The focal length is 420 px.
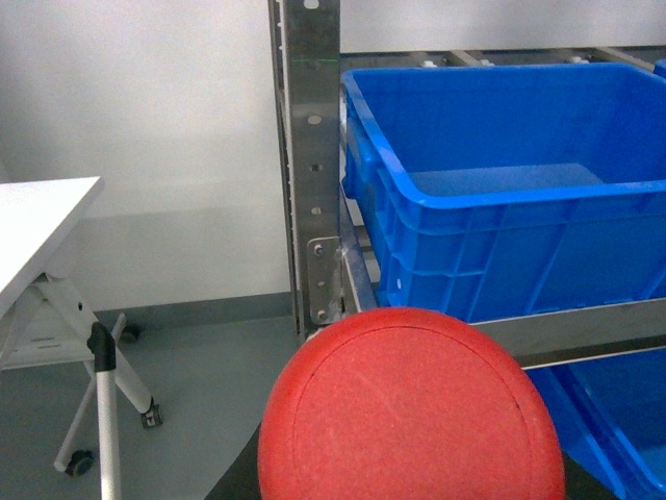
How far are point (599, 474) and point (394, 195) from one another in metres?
0.623

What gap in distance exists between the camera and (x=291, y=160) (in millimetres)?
439

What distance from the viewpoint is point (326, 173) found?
1.484 feet

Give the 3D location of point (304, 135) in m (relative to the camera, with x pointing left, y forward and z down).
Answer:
(0.037, 0.423, -0.124)

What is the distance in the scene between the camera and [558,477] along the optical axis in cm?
6.2

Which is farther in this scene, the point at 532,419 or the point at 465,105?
the point at 465,105

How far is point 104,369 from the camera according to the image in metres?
0.867

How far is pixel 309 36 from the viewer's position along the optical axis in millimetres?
367

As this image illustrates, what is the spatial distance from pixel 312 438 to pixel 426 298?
0.328m

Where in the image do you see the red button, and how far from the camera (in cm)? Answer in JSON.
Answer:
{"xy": [412, 417], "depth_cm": 6.5}

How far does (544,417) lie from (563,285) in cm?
38.9

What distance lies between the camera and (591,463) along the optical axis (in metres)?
0.689

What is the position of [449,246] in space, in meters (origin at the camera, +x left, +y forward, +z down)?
(-0.089, 0.344, -0.010)

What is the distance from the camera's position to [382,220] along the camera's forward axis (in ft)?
1.348

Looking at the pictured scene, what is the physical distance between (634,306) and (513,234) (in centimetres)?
20.2

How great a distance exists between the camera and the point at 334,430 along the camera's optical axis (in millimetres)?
66

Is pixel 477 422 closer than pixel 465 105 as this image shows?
Yes
